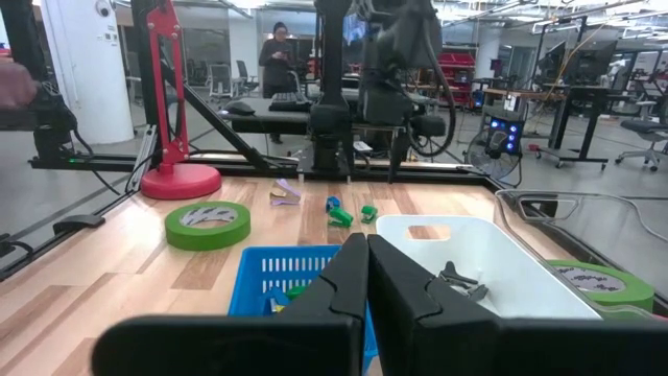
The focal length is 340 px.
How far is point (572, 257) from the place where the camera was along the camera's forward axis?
47.5 cm

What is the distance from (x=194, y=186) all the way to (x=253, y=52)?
3716 mm

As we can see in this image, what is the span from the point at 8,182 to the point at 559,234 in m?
3.486

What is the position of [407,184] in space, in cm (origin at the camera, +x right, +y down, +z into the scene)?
(15.7, -1.3, 74.8)

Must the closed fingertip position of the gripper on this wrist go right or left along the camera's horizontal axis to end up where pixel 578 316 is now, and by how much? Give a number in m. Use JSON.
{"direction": "right", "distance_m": 0.177}

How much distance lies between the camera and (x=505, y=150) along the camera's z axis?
3.426 metres

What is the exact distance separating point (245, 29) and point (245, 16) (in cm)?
14.3

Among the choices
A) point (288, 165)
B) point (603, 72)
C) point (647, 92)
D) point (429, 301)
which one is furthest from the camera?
point (647, 92)

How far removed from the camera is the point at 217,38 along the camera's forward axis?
3855 millimetres

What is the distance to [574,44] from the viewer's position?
3.565m

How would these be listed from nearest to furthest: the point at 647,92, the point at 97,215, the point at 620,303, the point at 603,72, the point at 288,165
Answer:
1. the point at 620,303
2. the point at 97,215
3. the point at 288,165
4. the point at 603,72
5. the point at 647,92

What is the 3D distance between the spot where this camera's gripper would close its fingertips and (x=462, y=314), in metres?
0.052

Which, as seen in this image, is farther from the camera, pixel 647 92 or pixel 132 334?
pixel 647 92

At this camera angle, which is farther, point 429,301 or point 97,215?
point 97,215

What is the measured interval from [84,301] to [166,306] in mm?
87

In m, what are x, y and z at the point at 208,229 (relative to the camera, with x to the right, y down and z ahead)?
(-0.176, 0.054, 0.464)

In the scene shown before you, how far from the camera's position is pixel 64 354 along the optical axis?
0.940 feet

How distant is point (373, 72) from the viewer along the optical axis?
17.85 inches

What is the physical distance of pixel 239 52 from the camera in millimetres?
3917

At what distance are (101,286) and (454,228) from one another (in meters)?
0.409

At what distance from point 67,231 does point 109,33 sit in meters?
3.623

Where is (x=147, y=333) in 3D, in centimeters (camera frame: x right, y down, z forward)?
(-1.9, 1.5, 3.5)

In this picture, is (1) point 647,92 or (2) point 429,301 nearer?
(2) point 429,301

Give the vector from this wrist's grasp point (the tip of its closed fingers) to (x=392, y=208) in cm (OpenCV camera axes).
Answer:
(9.2, 1.5, 50.9)

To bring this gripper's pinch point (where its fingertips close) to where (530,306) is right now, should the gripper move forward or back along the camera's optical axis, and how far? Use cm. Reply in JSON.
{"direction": "forward", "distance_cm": 20.4}

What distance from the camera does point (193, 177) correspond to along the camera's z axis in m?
0.646

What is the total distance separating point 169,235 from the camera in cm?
45.9
